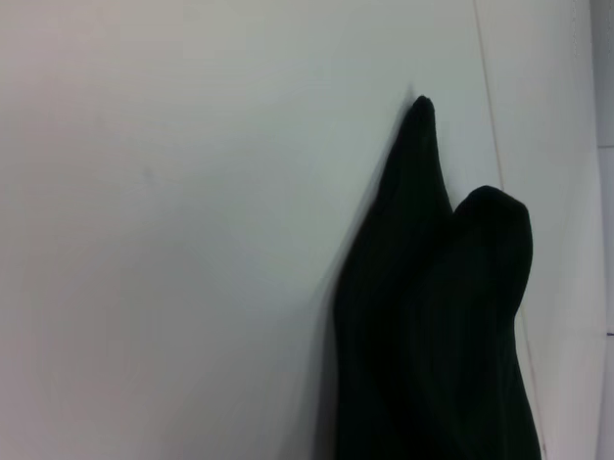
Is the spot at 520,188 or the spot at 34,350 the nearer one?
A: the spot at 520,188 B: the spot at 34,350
B: the spot at 34,350

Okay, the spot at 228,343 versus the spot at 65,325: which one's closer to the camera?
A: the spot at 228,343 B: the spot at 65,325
B: the spot at 65,325

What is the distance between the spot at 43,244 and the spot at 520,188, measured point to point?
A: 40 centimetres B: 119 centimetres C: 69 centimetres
A: 40 centimetres

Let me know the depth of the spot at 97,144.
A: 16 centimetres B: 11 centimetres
B: 11 centimetres

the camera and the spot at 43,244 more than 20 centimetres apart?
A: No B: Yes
A: No

